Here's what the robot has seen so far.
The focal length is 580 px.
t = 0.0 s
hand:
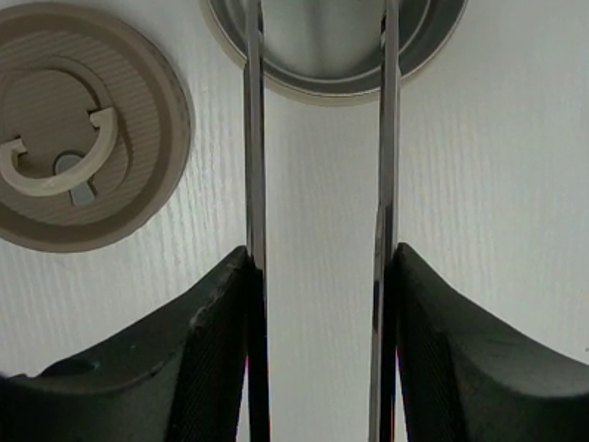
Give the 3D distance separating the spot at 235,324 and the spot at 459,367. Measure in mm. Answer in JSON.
{"answer_mm": 51}
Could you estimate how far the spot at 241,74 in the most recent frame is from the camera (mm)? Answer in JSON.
{"answer_mm": 278}
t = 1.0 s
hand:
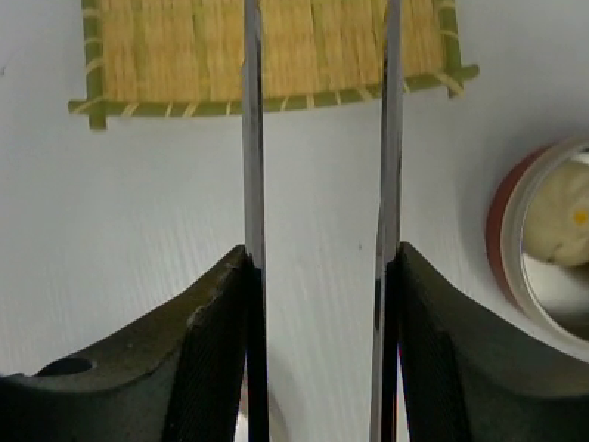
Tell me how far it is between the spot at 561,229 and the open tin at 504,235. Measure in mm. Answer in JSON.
{"answer_mm": 30}
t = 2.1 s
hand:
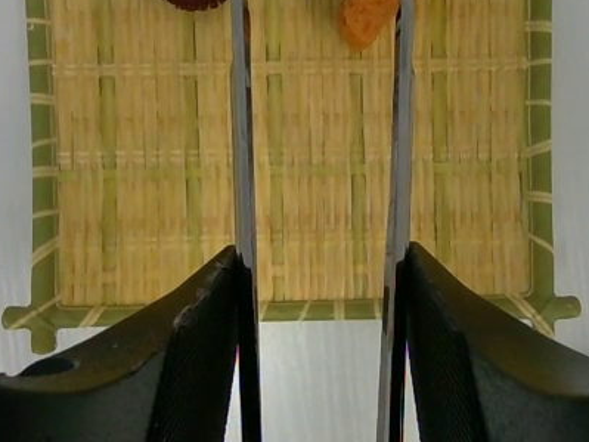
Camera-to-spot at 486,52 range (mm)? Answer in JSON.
{"answer_mm": 231}
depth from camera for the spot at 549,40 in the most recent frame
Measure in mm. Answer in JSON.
{"answer_mm": 226}
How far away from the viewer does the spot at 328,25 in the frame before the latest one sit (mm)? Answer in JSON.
{"answer_mm": 328}
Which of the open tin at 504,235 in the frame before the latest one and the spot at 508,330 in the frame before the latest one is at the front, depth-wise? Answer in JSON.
{"answer": "spot at 508,330 in the frame before the latest one"}
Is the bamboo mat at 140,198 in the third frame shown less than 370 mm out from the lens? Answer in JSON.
{"answer": true}
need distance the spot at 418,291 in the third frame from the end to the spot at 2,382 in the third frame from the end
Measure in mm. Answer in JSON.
{"answer_mm": 79}
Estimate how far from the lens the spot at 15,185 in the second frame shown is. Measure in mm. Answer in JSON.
{"answer_mm": 342}
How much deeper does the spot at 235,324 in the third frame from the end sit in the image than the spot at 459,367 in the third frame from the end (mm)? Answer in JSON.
{"answer_mm": 40}
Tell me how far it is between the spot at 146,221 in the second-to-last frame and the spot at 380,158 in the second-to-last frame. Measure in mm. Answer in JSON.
{"answer_mm": 141}
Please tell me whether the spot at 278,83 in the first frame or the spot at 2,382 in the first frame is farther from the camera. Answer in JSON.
{"answer": "spot at 278,83 in the first frame"}
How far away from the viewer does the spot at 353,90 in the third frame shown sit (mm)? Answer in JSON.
{"answer_mm": 237}
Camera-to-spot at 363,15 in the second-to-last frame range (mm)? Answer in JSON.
{"answer_mm": 327}
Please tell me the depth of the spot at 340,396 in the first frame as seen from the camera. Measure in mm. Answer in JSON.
{"answer_mm": 326}
